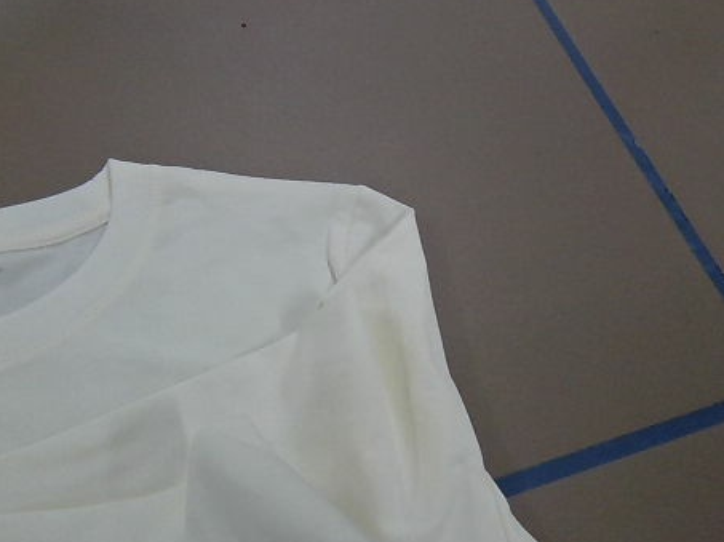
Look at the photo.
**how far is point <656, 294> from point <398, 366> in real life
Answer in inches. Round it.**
Estimated: 6 inches.

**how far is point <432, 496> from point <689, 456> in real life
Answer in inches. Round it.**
Estimated: 5 inches.

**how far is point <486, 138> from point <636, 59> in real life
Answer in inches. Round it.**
Estimated: 6 inches.

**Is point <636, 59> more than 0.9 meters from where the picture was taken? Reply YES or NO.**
NO

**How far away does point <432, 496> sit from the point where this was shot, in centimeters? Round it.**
Its depth is about 33 centimeters.

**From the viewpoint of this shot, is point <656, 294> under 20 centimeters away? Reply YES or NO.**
NO

